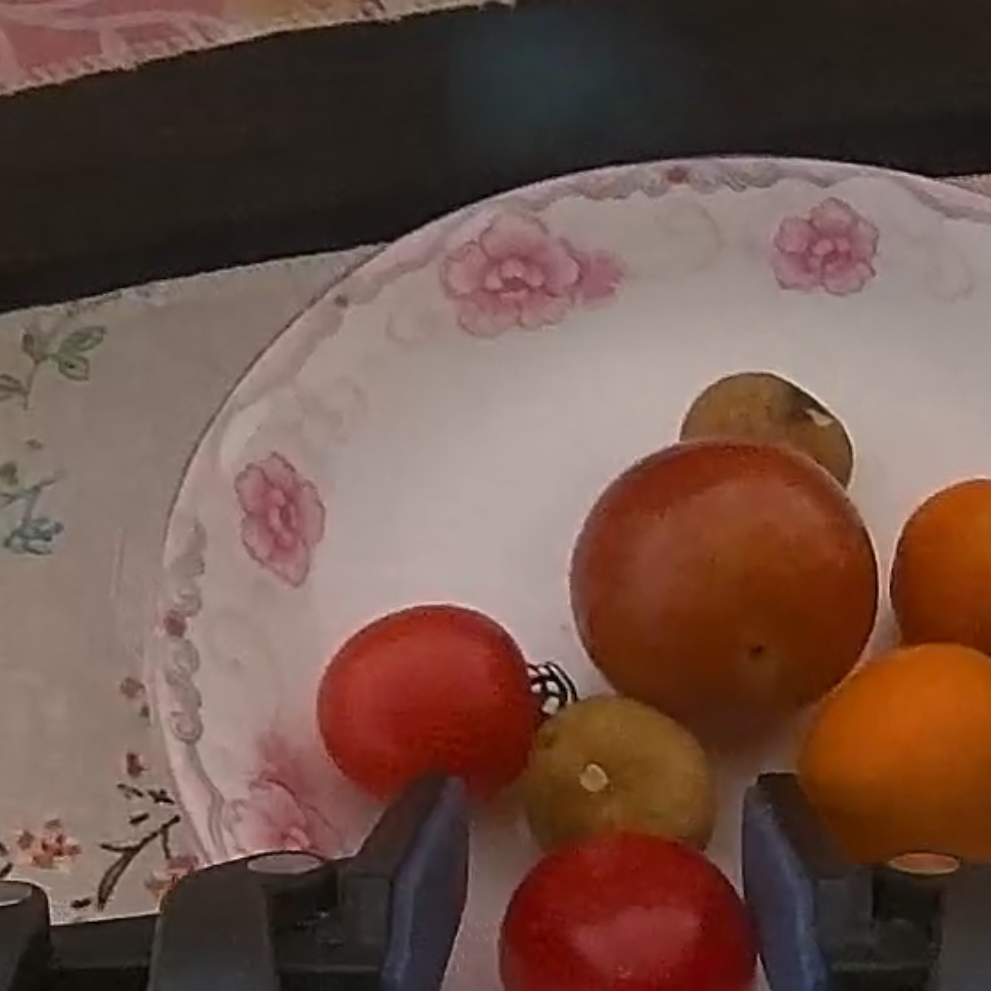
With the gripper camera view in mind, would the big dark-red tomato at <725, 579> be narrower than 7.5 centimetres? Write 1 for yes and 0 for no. 1
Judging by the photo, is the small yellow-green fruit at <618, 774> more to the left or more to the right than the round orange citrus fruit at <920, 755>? left
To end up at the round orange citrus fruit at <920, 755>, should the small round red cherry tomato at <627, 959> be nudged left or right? right
